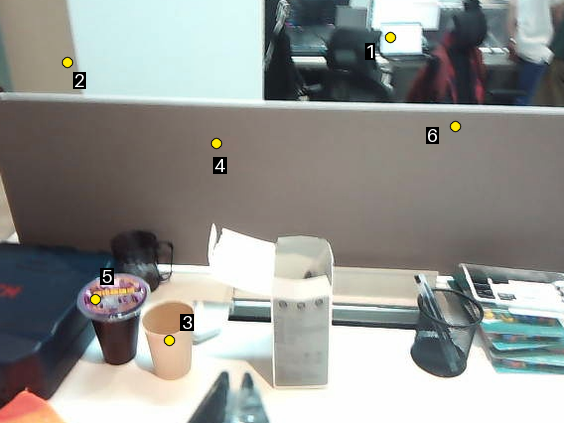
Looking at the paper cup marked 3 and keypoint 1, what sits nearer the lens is the paper cup marked 3.
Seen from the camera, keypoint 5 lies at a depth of 633mm.
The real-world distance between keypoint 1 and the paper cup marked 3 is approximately 3607mm.
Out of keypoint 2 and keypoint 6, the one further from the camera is keypoint 2.
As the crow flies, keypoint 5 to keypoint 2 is 1585mm.
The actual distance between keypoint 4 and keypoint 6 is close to 382mm.
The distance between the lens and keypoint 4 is 746mm.
